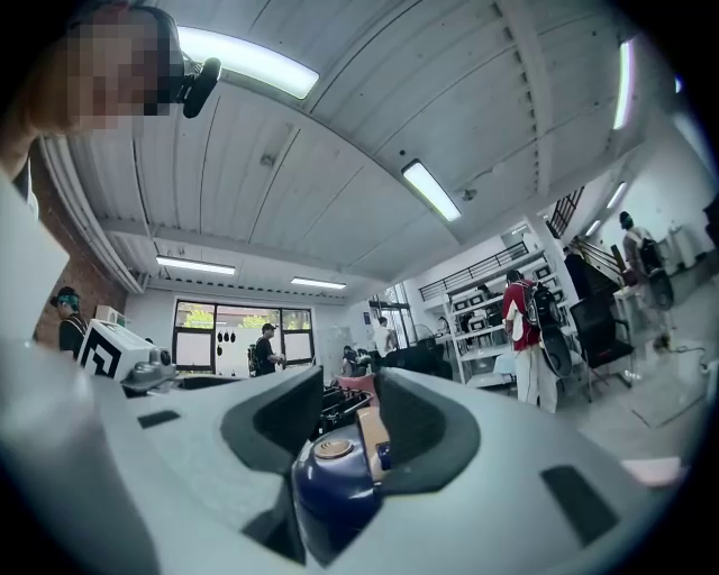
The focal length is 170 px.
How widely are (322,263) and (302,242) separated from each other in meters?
0.679

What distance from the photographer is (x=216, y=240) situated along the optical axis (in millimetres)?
2030

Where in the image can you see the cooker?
(331,483)

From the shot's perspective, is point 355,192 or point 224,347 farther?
point 224,347

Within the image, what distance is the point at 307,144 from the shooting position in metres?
1.247

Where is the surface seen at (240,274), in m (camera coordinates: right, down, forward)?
(-2.221, -0.250, 3.129)

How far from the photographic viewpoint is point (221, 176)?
130.3 cm

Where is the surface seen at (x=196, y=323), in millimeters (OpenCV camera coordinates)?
(-3429, 834, 2978)

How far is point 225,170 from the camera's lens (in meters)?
1.253

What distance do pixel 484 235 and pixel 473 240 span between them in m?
0.249

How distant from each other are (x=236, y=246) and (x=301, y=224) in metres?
1.052

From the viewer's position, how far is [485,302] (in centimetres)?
231.3

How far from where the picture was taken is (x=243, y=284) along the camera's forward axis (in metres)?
3.532

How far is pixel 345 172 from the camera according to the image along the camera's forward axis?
159.2 cm

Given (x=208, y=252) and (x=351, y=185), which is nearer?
(x=351, y=185)

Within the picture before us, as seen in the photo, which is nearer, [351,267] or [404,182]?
[404,182]

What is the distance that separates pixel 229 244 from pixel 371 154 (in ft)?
7.271

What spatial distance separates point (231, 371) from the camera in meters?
3.177
